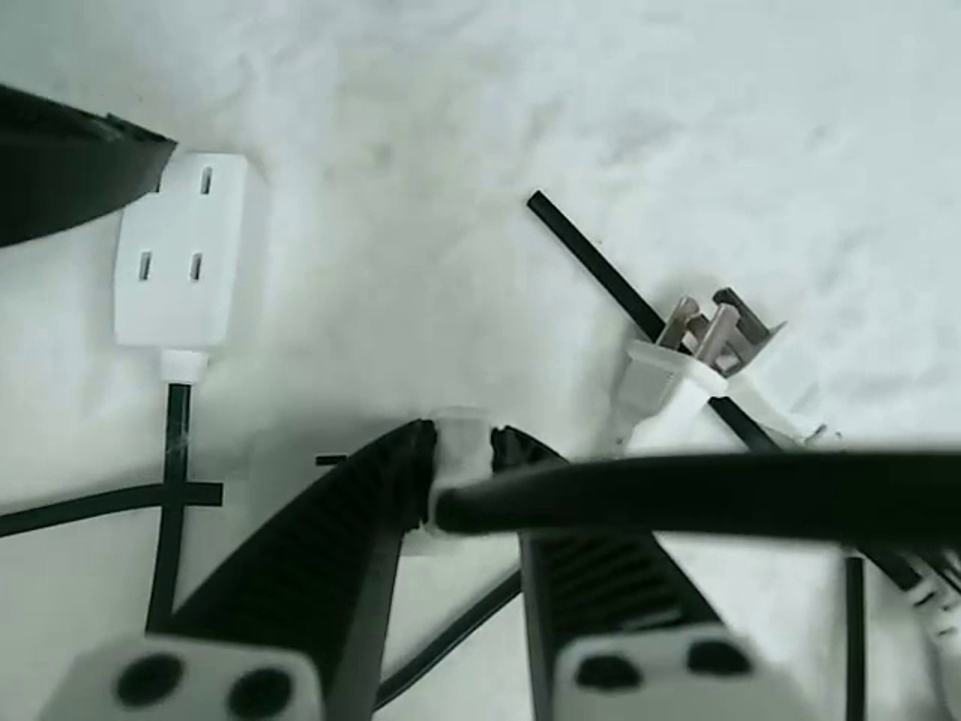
The longest measurement of the white outlet socket at (179, 250) is around 5 centimeters.
Comparing the white outlet socket at (179, 250) with the white plug at (458, 446), the object at greater depth is the white outlet socket.
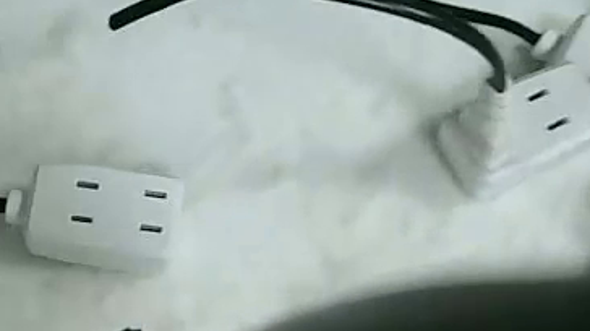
The longest measurement of the outlet socket at (93, 214) is around 6 centimeters.
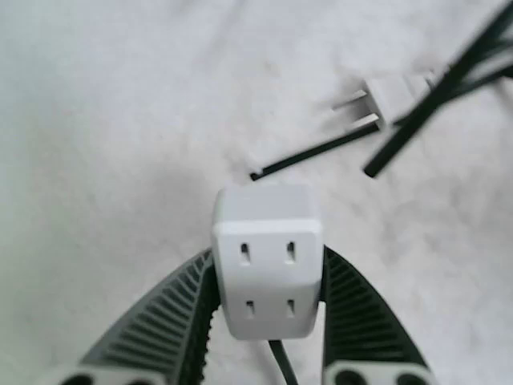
The longest measurement of the outlet cube at (267, 241) is around 5 centimeters.
